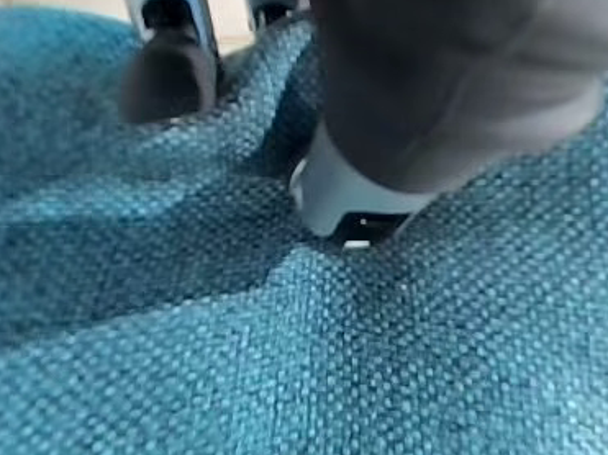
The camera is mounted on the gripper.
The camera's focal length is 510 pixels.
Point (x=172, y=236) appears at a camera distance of 5 inches.
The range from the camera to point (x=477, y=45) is 2 inches.
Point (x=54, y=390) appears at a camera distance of 4 inches.
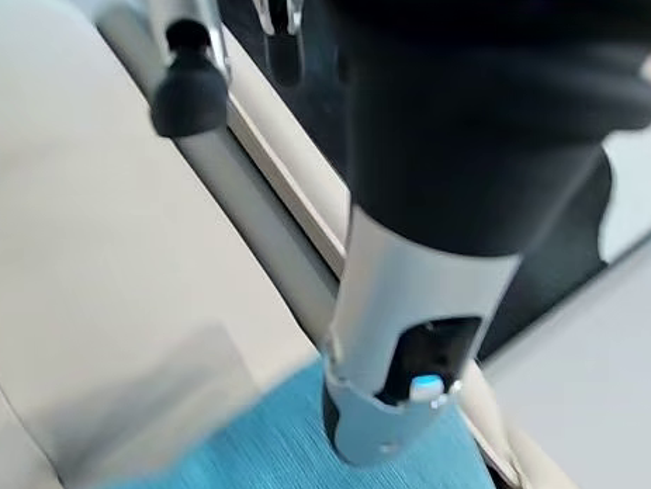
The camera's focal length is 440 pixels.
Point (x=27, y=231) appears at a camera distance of 16 inches.
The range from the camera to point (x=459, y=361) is 3 inches.
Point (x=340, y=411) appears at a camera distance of 4 inches.
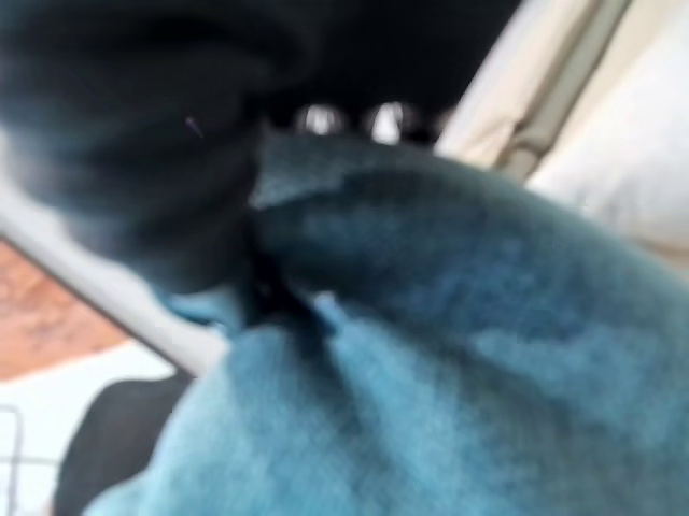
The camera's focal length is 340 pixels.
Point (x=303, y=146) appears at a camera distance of 3 inches.
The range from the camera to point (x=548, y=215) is 3 inches.
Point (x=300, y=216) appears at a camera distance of 3 inches.
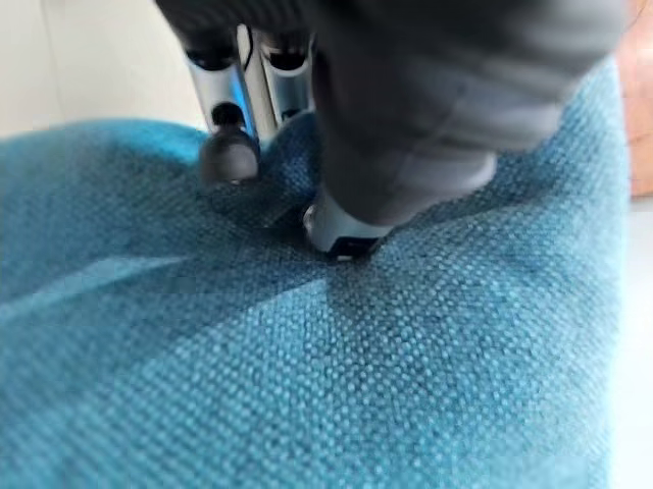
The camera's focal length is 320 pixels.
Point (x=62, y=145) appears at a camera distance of 5 inches.
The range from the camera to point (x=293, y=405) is 3 inches.
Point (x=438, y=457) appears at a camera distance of 3 inches.
